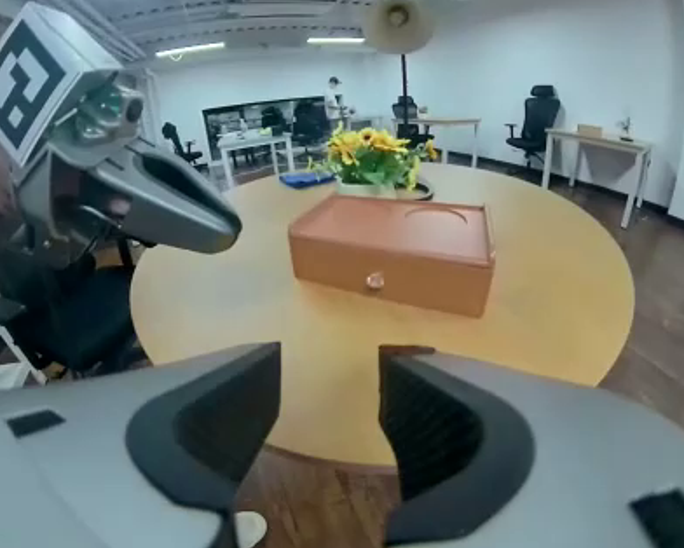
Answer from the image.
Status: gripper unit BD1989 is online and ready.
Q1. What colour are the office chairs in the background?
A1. The office chairs are black.

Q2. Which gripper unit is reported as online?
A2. BD1989

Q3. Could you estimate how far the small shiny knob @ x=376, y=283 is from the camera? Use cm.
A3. Roughly 29.8 cm.

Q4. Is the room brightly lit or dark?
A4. Brightly lit

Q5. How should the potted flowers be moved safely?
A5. Hold the pot and keep it upright

